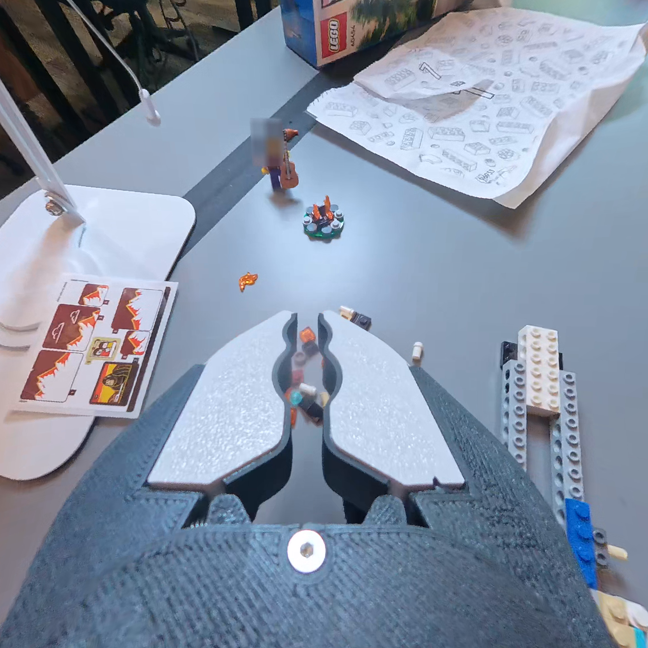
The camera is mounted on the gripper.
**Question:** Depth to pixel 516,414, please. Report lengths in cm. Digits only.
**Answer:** 16.5

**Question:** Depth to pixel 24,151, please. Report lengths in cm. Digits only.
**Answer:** 20.0

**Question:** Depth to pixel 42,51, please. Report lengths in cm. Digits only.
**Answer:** 194.4

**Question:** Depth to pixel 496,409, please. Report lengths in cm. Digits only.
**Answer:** 18.0

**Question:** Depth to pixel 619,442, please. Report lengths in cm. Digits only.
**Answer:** 17.0

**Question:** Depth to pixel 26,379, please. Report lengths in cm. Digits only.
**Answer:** 18.7

